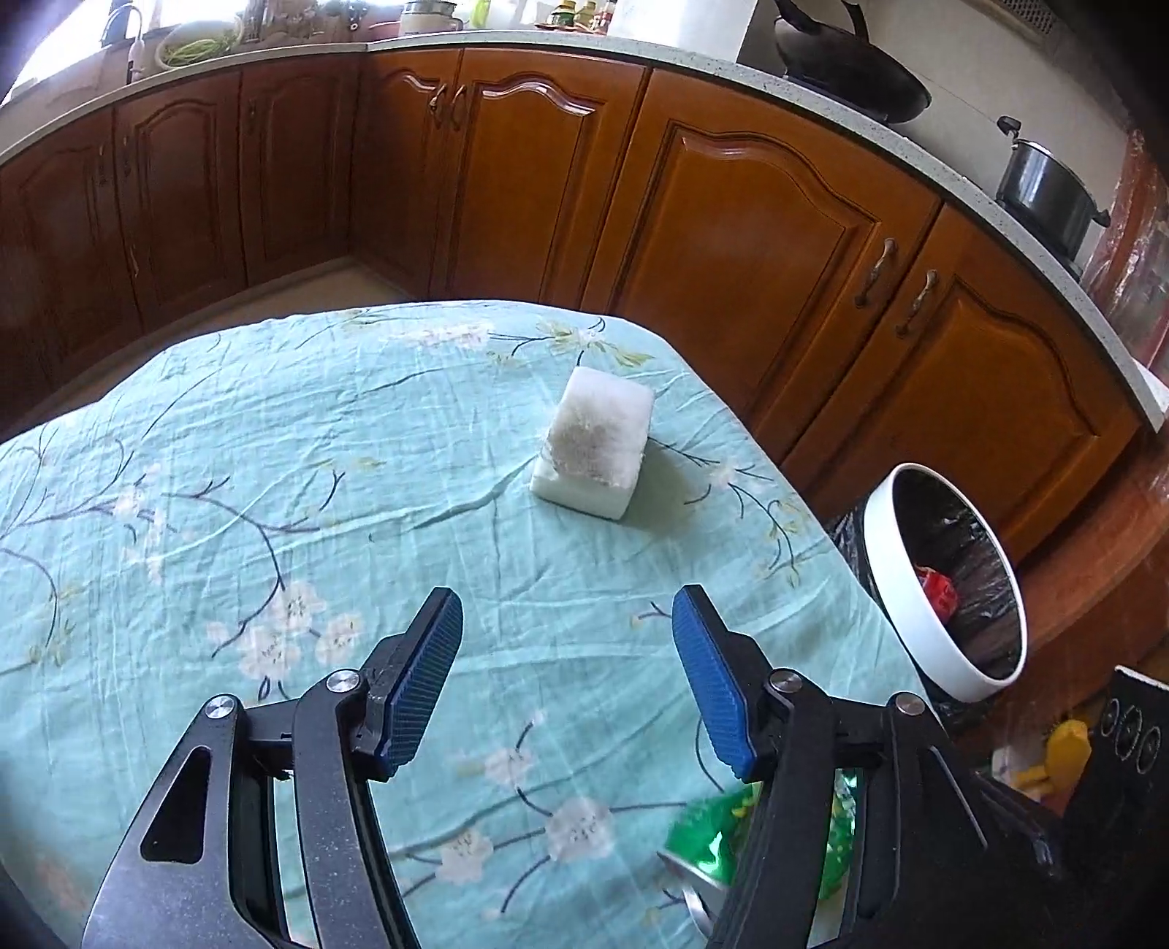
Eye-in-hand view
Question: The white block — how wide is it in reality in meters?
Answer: 0.047

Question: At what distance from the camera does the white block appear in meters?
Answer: 0.214

